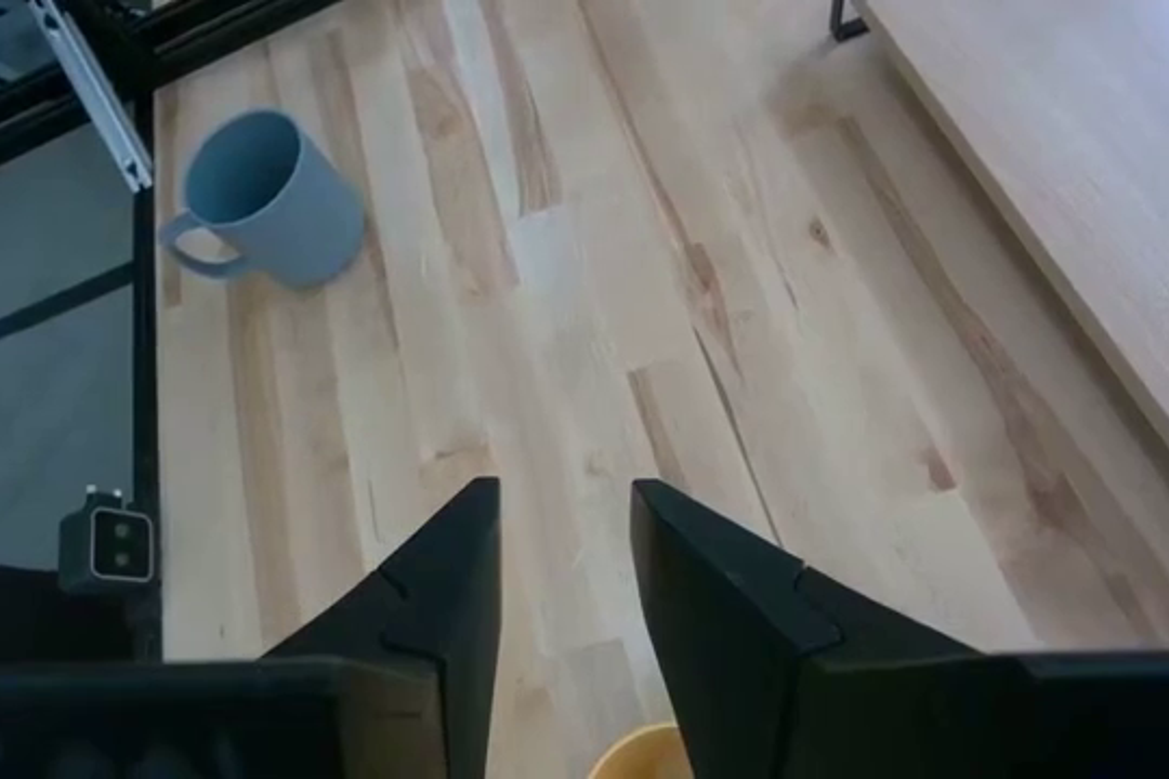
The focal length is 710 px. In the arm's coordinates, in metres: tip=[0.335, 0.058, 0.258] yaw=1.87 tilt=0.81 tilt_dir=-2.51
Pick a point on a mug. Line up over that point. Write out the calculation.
Mug: at (306, 204)
Where the gripper would land: (717, 626)
Error right in the image ≈ -0.214 m
Error up in the image ≈ 0.243 m
Image right, in the arm's axes = (cos(yaw), sin(yaw)) = (cos(1.87), sin(1.87)) = (-0.295, 0.956)
Image up, in the arm's axes = (-sin(yaw), cos(yaw)) = (-0.956, -0.295)
Move = error right × image right + error up × image up = -0.214 × (-0.295, 0.956) + 0.243 × (-0.956, -0.295) = (-0.169, -0.276) m
Goal = tip + move = (0.335, 0.058) + (-0.169, -0.276) = (0.166, -0.218) m
Length of the move = √((-0.169)² + (-0.276)²) = 0.324 m
Already lined up (within 0.02 m)? 0.324 ≥ 0.02, so no
